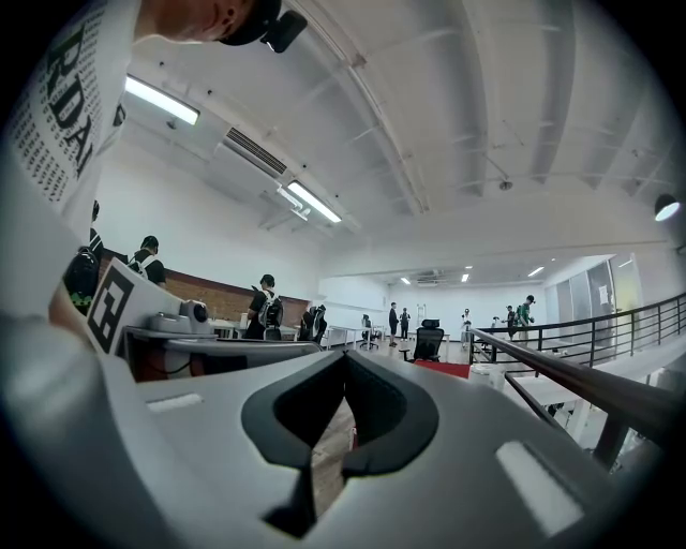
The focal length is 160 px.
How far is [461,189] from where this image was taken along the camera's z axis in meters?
2.403

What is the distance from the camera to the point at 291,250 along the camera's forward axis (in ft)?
11.887

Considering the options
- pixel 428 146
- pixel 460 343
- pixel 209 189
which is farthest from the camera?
pixel 460 343

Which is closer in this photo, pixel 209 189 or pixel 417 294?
pixel 209 189

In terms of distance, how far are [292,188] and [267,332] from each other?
1.975 m

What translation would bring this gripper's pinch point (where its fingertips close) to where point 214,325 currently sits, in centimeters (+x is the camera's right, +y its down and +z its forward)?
(-187.4, 69.4, 178.2)

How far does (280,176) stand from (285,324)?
2960mm

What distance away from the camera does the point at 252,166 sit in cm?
157.7

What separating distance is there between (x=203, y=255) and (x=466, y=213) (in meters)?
4.682

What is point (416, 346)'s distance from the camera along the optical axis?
234.5cm

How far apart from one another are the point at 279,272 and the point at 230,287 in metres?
1.062

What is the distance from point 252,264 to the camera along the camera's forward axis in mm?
2884

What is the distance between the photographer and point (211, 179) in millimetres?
2051

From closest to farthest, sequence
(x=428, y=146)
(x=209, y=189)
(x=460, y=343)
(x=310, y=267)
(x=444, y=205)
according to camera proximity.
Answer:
(x=428, y=146), (x=209, y=189), (x=444, y=205), (x=310, y=267), (x=460, y=343)

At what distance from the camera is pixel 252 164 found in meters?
1.554

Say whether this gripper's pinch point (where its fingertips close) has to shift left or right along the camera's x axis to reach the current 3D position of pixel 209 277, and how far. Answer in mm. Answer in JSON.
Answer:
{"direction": "left", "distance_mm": 2270}

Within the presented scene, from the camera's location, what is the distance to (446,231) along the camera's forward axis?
2.659 m

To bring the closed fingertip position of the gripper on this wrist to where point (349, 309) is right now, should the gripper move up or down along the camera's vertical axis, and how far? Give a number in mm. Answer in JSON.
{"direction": "down", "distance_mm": 1154}

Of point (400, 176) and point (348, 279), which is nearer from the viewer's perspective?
point (400, 176)

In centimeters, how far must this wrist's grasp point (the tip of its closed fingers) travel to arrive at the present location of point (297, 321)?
392.9

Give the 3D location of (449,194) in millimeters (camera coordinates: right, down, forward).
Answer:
(1997, -1517, 2593)

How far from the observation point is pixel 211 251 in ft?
7.423

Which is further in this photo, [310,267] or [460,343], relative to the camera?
[460,343]

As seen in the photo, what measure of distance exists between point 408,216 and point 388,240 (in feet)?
2.220

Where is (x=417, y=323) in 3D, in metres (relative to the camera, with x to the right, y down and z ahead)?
(2.593, 1.790, 5.381)

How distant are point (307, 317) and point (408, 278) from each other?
4038 millimetres

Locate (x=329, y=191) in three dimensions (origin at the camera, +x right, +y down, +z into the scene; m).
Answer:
(-0.286, -1.483, 2.708)
